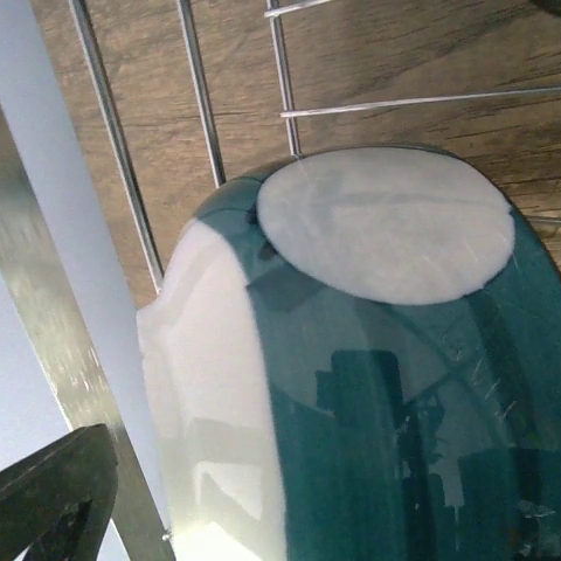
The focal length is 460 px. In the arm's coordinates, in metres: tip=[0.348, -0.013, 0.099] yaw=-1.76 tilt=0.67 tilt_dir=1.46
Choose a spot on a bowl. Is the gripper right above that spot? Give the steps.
Bowl: at (410, 351)
Where the gripper would land: (486, 287)
Gap right in the image ≈ 0.019 m, ignoring height (the point only appears left of the landing spot because of the viewpoint)
Gap up in the image ≈ 0.037 m, ignoring height (the point only appears below the landing spot because of the viewpoint)
Image right, in the arm's axes = (cos(yaw), sin(yaw)) = (cos(-1.76), sin(-1.76)) = (-0.188, -0.982)
Image up, in the arm's axes = (-sin(yaw), cos(yaw)) = (0.982, -0.188)
Move = gap right · image right + gap up · image up = 0.019 · (-0.188, -0.982) + 0.037 · (0.982, -0.188) = (0.033, -0.026) m
New position = tip + move = (0.348, -0.013) + (0.033, -0.026) = (0.381, -0.039) m
Distance to move = √(0.033² + (-0.026)²) = 0.042 m
Lined up (within 0.02 m)? 0.042 ≥ 0.02, so no
